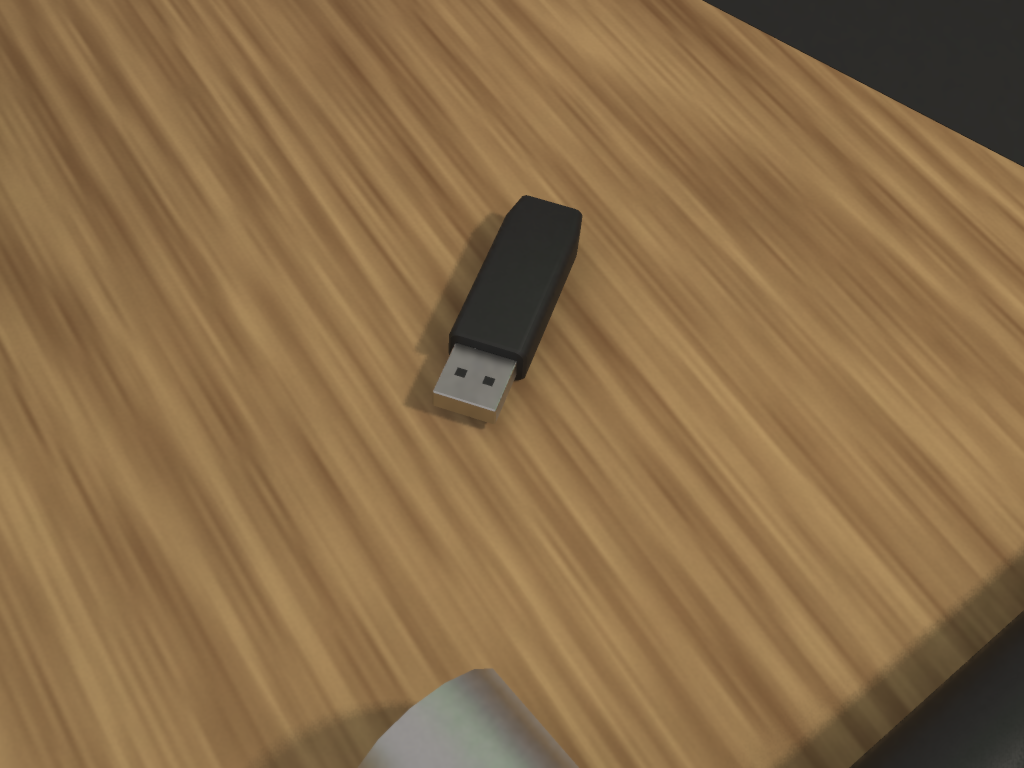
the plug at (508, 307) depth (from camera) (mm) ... 258
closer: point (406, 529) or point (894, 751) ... point (894, 751)
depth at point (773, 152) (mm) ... 298
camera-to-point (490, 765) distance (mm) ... 189
